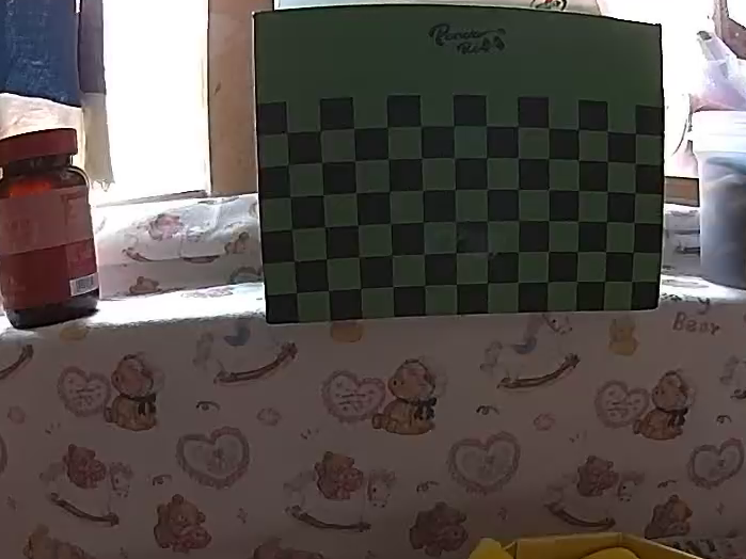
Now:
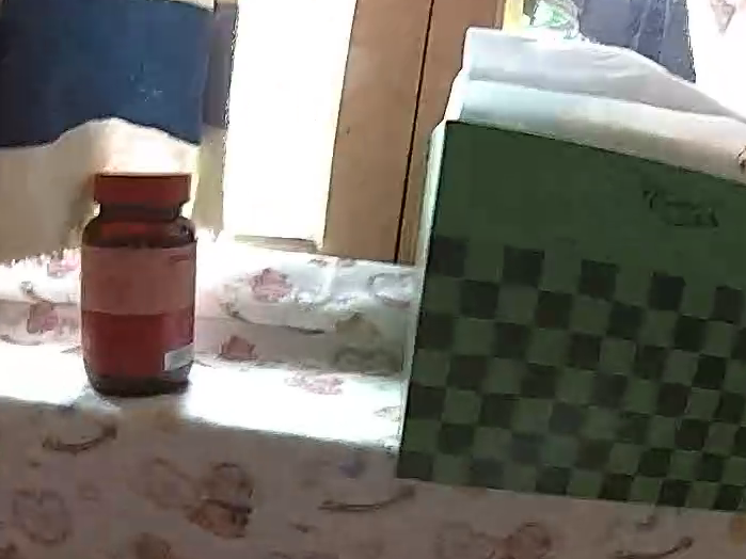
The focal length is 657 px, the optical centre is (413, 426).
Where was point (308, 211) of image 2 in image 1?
[195, 167]
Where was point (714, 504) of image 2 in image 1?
[578, 303]
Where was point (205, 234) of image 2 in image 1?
[97, 185]
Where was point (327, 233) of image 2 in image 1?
[212, 180]
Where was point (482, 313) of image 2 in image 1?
[310, 159]
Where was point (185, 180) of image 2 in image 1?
[70, 134]
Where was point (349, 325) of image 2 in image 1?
[238, 246]
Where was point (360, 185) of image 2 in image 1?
[234, 131]
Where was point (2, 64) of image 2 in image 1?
out of view
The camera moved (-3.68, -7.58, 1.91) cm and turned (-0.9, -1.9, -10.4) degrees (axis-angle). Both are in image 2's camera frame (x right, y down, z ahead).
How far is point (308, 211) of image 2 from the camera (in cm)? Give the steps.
Match in image 1: (195, 167)
Lens distortion: too large to triangulate
Depth by eye ≈ 41.1 cm
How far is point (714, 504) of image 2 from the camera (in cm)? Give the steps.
Match in image 1: (578, 303)
Lens distortion: too large to triangulate
Depth by eye ≈ 25.6 cm
